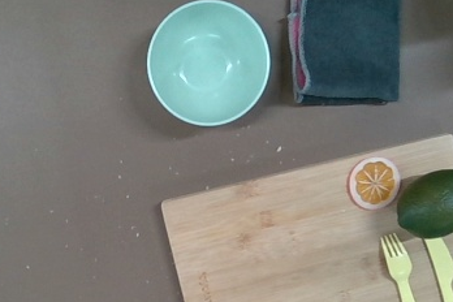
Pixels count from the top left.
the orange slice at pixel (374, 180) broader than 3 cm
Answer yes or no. yes
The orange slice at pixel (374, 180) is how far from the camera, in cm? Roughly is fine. 55 cm
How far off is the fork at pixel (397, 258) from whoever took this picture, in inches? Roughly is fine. 22 in
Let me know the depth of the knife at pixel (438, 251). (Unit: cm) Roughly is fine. 56 cm
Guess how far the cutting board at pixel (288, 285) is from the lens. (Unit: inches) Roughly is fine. 22 in
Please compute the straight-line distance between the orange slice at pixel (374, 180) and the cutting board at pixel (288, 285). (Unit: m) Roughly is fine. 0.15 m
